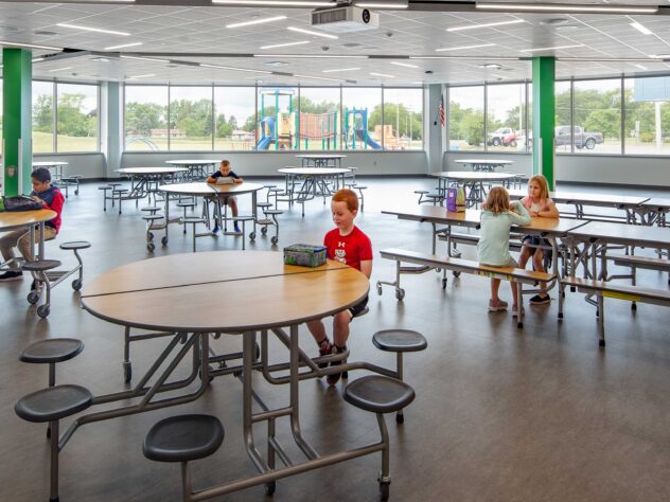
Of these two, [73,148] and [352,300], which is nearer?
[352,300]

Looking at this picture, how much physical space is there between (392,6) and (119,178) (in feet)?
45.2

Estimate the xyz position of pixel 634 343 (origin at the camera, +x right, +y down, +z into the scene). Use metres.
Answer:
(2.20, 0.68, 4.82)

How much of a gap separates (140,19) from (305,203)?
19.8ft

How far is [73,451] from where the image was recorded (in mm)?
3012

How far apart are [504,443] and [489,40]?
951 centimetres

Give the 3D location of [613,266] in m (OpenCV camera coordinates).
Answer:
(3.30, 0.17, 7.73)

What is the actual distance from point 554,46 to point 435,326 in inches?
340

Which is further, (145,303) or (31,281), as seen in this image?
(31,281)

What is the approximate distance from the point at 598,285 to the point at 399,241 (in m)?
4.27

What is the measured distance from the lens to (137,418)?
341cm

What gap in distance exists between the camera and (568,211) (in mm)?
12540

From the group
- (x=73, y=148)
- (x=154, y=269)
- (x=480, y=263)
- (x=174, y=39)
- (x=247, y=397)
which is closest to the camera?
(x=247, y=397)

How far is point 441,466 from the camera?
9.75 feet

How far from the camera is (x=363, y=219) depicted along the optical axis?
11288mm

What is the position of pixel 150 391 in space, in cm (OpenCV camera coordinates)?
(-90, 68, 302)

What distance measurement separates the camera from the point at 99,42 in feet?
36.7

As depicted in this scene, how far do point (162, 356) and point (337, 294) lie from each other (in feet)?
3.30

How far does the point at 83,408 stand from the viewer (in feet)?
8.31

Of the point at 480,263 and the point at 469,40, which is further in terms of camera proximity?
the point at 469,40

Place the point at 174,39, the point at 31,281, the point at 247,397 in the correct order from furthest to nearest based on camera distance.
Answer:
the point at 174,39
the point at 31,281
the point at 247,397

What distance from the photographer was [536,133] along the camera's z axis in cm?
1349

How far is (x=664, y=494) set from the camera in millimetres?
2782
